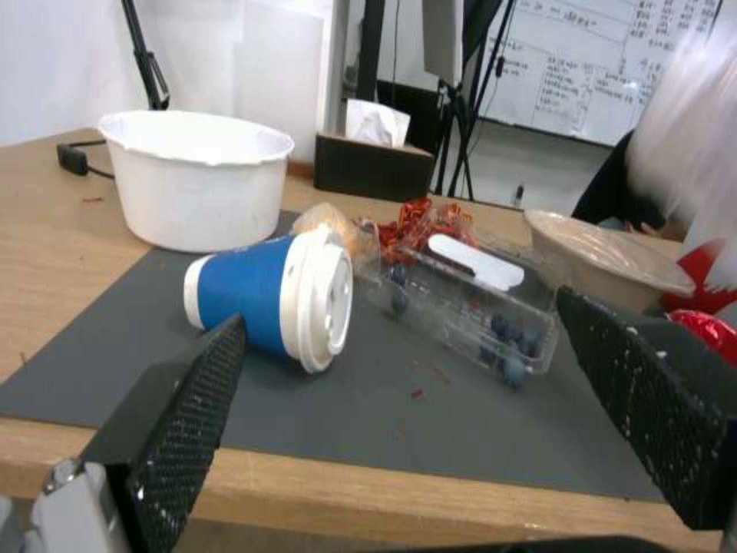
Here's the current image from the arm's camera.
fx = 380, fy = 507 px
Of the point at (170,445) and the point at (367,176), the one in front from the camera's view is the point at (170,445).
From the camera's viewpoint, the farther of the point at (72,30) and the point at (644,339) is the point at (72,30).
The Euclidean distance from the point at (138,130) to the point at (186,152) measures 6.8 cm.
